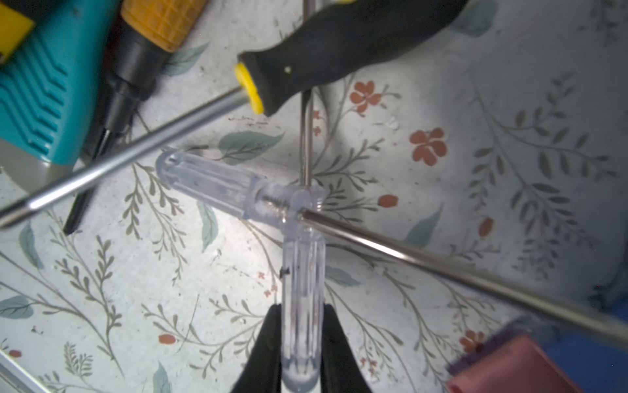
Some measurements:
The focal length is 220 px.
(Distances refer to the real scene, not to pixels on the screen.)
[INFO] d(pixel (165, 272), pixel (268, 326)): 0.084 m.
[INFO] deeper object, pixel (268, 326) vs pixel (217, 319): Pixel (217, 319).
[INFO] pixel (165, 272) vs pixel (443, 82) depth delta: 0.028 m.
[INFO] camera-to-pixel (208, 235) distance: 0.116 m.
